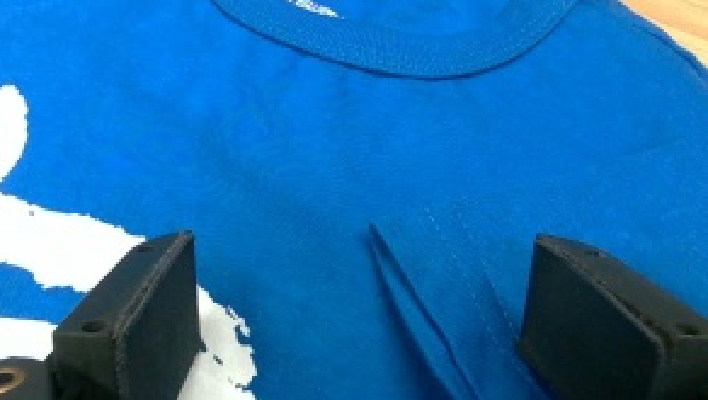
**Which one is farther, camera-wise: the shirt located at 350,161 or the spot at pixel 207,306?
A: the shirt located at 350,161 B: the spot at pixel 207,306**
A

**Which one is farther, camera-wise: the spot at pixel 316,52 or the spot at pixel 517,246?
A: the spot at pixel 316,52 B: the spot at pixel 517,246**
A

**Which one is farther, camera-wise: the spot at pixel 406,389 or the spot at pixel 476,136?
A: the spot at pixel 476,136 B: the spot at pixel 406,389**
A

